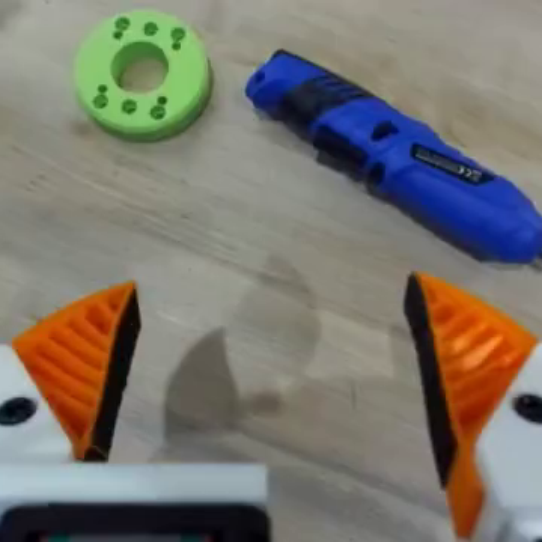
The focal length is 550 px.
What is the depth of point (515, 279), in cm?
35.4
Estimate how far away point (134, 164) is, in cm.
37.0
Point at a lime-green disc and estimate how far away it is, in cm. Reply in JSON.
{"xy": [143, 35], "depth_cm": 36.7}
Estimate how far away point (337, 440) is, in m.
0.33
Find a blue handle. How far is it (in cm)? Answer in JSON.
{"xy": [375, 143], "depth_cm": 32.5}
